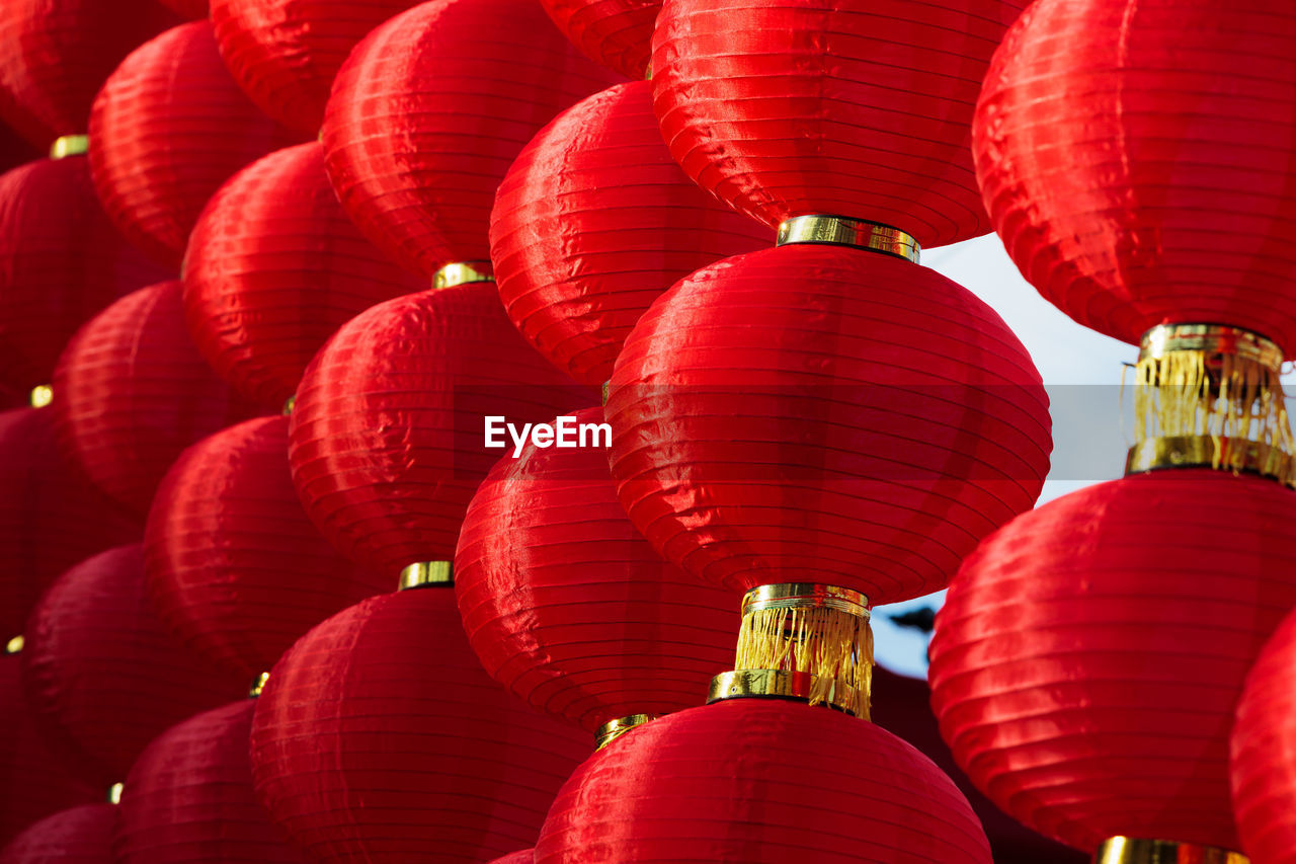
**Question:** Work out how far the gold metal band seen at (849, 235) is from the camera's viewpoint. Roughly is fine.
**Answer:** 2.5 m.

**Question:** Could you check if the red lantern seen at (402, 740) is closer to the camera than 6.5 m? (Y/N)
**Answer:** Y.

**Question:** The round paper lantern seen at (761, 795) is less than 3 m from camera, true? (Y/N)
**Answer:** Y.

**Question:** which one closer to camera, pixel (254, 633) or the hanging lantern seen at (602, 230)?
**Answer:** The hanging lantern seen at (602, 230).

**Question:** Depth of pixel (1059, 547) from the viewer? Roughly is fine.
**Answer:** 2.1 m.

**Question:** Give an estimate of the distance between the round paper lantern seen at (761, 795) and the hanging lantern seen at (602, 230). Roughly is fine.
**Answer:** 0.6 m.

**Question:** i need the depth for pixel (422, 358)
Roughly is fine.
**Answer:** 2.9 m.

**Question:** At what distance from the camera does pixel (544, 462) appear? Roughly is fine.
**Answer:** 2.7 m.

